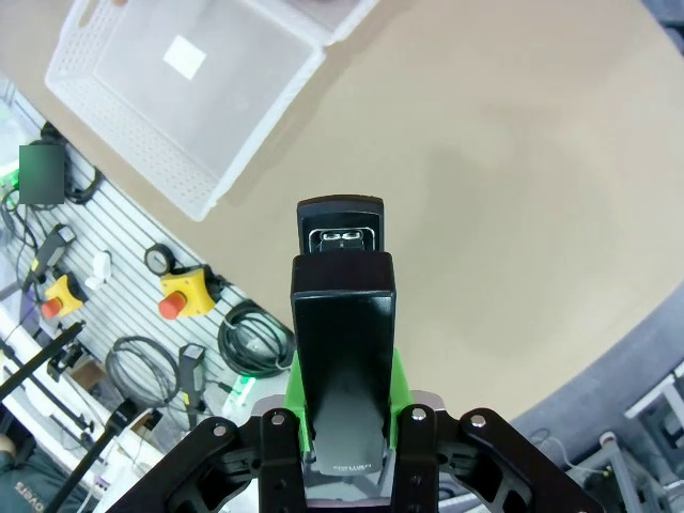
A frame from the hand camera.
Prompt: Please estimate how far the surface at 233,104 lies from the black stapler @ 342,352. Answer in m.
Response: About 0.369 meters

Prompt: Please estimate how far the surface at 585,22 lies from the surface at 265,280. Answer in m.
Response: About 0.476 meters

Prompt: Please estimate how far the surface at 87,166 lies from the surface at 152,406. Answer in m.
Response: About 0.598 meters

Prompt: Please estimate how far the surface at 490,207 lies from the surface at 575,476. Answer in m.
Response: About 2.076 meters

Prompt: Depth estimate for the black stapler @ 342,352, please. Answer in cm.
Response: About 10.2 centimeters

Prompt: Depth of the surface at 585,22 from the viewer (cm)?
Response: About 28.3 centimeters

